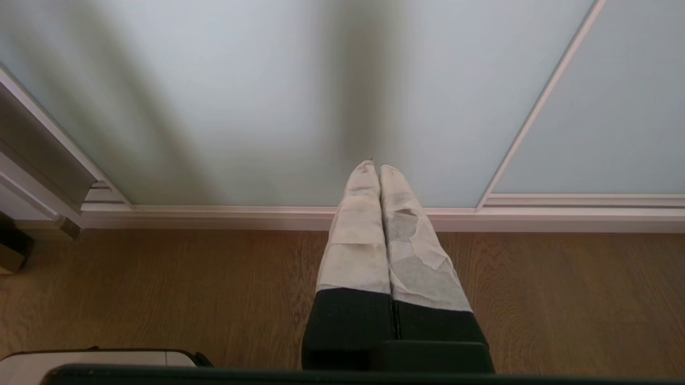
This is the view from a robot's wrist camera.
Input: In the actual world, pixel <165, 130> is how far from pixel <169, 309>? Answer in inches. Digits only.
Output: 15.9
Input: What is the distance between the camera and pixel <510, 54>? Answer in inches. Digits only.
Output: 18.7
Input: Estimate the distance between the camera and pixel <320, 151>. Answer in inches. Digits only.
Output: 25.6
